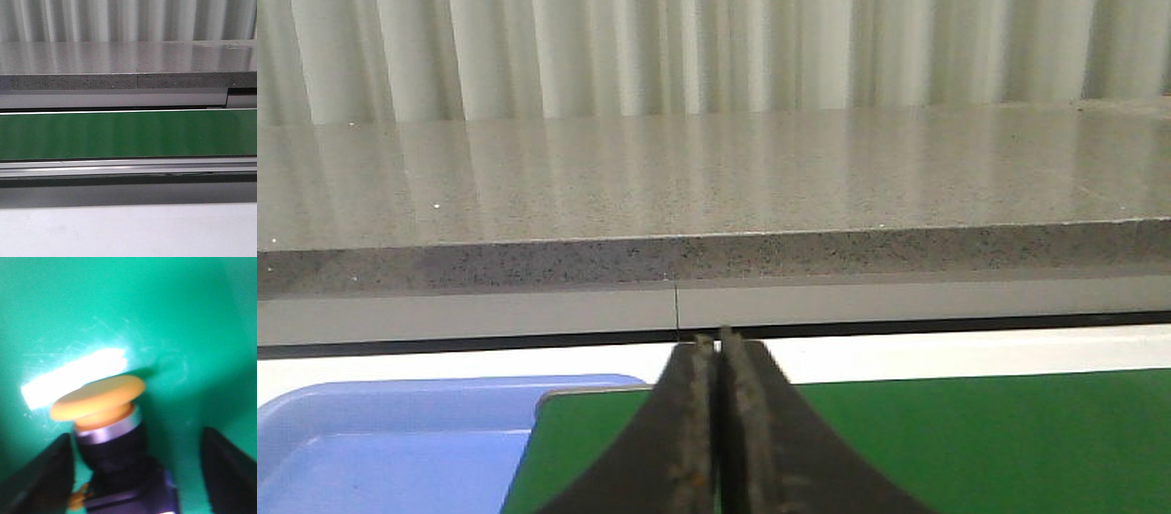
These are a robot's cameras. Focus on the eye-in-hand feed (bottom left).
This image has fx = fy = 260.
measured distance pixel (10, 352) to the button at (108, 433) ... 7 cm
depth order pixel (148, 342) vs the button at (108, 433) - farther ... pixel (148, 342)
viewer distance to pixel (10, 352) ... 13 cm
Euclidean distance pixel (93, 447) to pixel (235, 404) ... 7 cm
pixel (148, 342)–pixel (181, 283) distance ... 3 cm
farther object (pixel (181, 283) | pixel (93, 447)) ... pixel (181, 283)
pixel (231, 406) camera depth ... 13 cm
